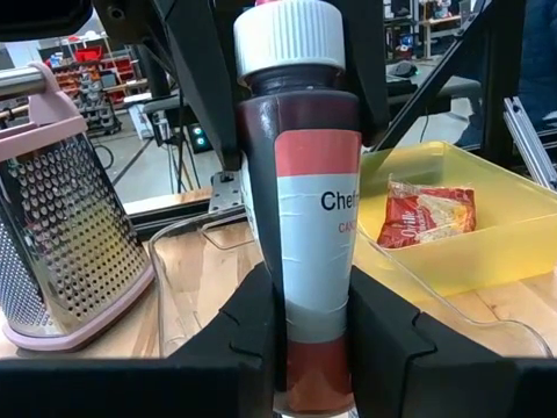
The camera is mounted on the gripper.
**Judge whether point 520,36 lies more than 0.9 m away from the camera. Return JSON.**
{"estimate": false}

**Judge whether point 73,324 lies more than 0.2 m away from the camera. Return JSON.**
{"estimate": true}

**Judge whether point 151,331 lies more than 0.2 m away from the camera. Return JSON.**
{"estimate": true}

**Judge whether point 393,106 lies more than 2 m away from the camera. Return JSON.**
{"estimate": false}

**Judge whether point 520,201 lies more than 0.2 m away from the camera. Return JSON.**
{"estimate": true}

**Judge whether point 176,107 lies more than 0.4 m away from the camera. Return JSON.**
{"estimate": true}

